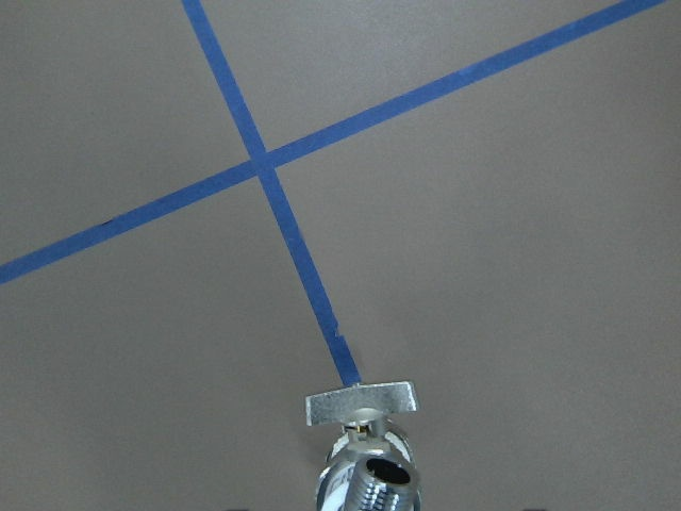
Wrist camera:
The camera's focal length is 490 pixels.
What's the range from the camera to the surface at (87, 419)? Roughly is fine.
Answer: Looks like 27 cm.
Please report the distance between the lens and the surface at (43, 167). Roughly is fine.
Answer: Approximately 28 cm.
What's the camera depth reading for the surface at (560, 336)? Roughly is fine.
Answer: 26 cm, roughly.
distance camera the surface at (362, 134)
Roughly is fine.
Answer: Estimated at 27 cm.
What depth would a depth sensor at the camera report for the surface at (222, 347)? Roughly is fine.
Answer: Maybe 27 cm.
So how far away from us is the surface at (284, 61) in this picture? Roughly is fine.
Answer: Approximately 28 cm.
How far back from the lens is the surface at (171, 266)? Roughly is fine.
Answer: The surface at (171, 266) sits about 27 cm away.
